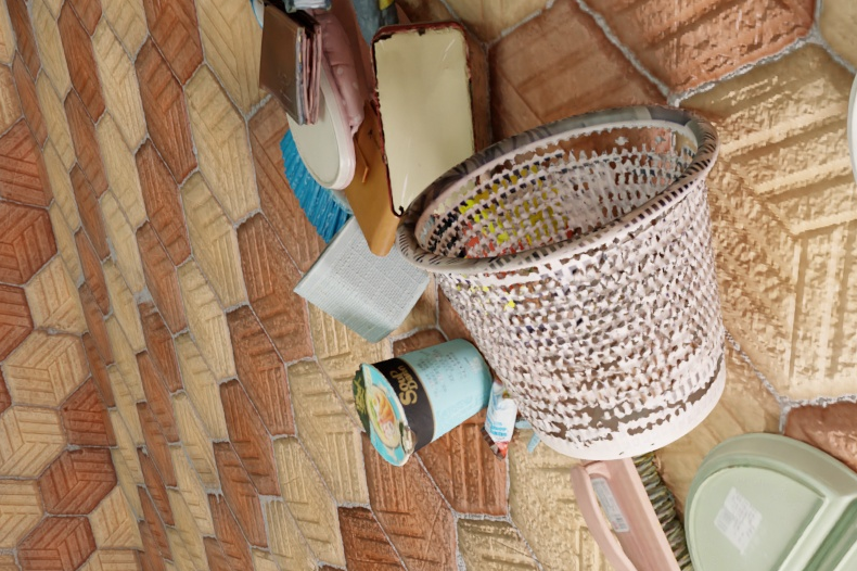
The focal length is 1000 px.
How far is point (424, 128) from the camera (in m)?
0.840
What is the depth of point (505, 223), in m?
0.805
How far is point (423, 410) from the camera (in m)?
0.981
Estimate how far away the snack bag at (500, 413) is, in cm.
101.6
